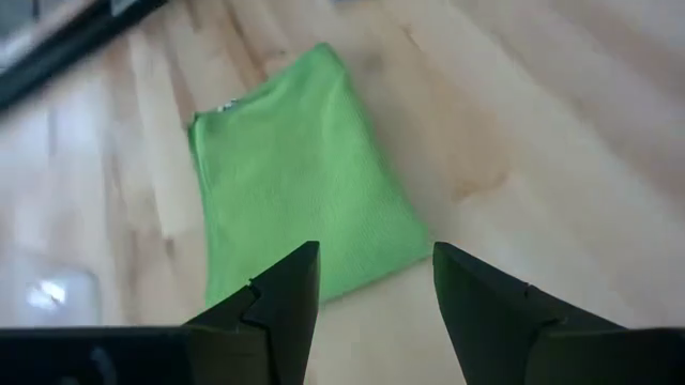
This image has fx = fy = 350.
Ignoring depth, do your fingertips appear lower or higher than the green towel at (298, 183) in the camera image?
Lower.
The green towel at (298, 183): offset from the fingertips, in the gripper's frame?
Left 4.7 cm / down 2.7 cm / forward 15.8 cm.
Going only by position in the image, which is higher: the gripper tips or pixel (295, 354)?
The gripper tips.
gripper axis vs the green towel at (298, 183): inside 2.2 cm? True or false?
False.
